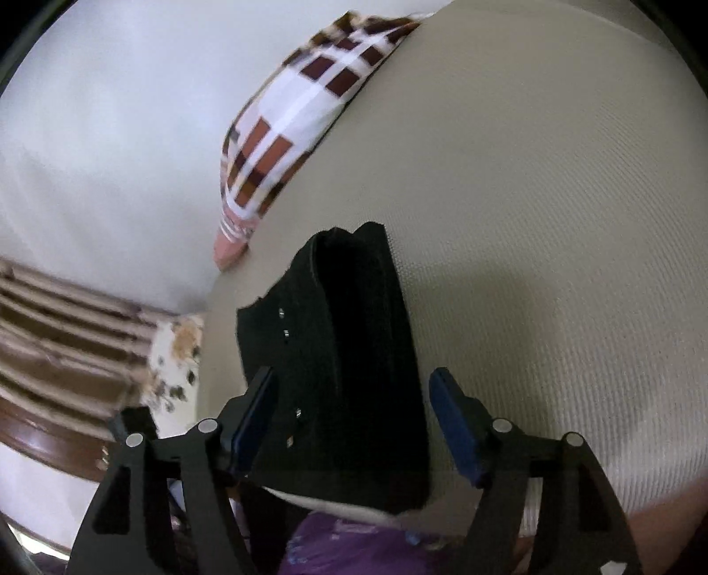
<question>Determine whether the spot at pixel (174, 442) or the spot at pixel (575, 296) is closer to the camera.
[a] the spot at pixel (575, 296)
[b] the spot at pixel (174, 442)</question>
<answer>b</answer>
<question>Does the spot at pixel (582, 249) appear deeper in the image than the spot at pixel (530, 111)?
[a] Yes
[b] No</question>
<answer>b</answer>
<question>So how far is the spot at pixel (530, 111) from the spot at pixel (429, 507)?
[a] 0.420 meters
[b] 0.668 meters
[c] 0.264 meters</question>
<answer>c</answer>
